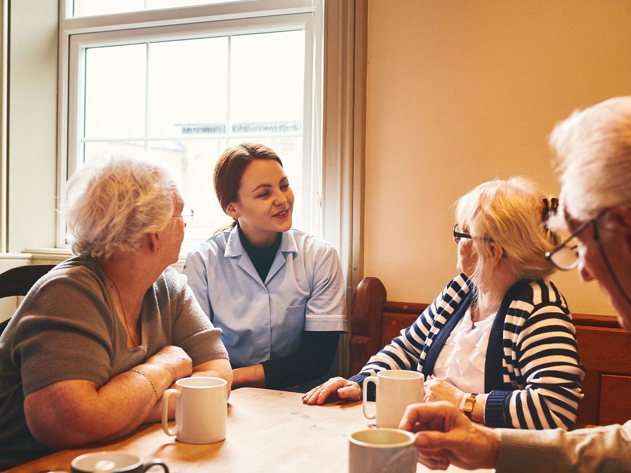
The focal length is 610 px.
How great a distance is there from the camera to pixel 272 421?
127cm

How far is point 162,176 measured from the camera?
4.83 feet

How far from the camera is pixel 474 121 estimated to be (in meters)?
2.25

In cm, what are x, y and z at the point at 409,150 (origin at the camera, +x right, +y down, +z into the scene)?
(37, -33, 235)

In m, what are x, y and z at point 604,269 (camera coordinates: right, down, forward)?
(0.39, 0.04, 0.80)

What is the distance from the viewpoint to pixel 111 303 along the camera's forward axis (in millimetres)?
1321

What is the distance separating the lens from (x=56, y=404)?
3.61 feet

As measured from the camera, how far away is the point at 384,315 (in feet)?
7.67

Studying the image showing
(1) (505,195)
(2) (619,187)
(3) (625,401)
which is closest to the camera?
(2) (619,187)

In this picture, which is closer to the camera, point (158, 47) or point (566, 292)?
point (566, 292)

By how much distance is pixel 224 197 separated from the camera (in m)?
2.30

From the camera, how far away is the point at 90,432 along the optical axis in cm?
110

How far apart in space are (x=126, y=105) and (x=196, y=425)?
2313 millimetres

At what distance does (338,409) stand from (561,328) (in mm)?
550

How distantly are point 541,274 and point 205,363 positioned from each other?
2.86 feet

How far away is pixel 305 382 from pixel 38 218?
180 cm

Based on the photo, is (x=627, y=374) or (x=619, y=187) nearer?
(x=619, y=187)

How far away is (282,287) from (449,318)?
69 cm

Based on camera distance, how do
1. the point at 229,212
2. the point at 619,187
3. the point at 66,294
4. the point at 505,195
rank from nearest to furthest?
the point at 619,187 < the point at 66,294 < the point at 505,195 < the point at 229,212

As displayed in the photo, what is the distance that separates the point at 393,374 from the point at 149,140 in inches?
85.0

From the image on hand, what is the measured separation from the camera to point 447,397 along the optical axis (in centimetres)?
139

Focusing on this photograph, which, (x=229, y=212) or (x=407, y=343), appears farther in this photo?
(x=229, y=212)

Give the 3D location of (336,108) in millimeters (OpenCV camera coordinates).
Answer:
(86, -513, 2452)
